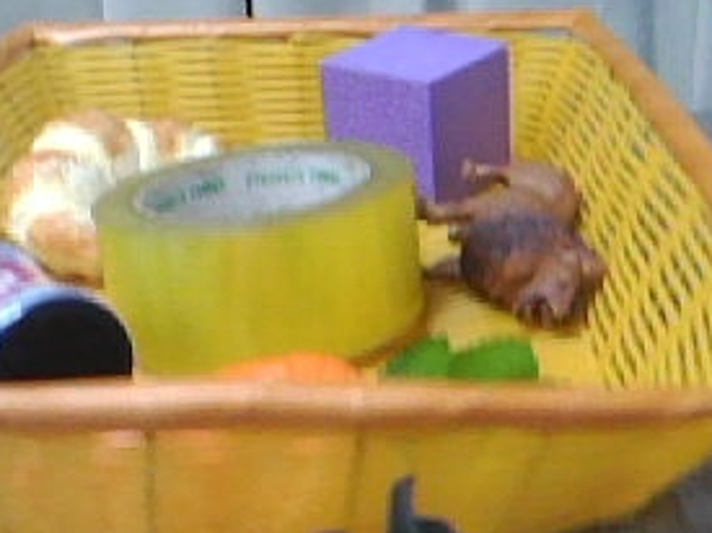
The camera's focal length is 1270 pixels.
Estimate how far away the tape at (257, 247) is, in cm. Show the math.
Real size: about 10.5 cm
Edges: (101, 272), (418, 242)
Size in the image = sqrt((418 - 101)^2 + (272 - 242)^2) = 318 px
Depth = focal length * real size / size in the image = 1270 * 10.5 / 318 = 41.9 cm
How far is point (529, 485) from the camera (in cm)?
29.1
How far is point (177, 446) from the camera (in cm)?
27.1
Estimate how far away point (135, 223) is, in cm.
41.0
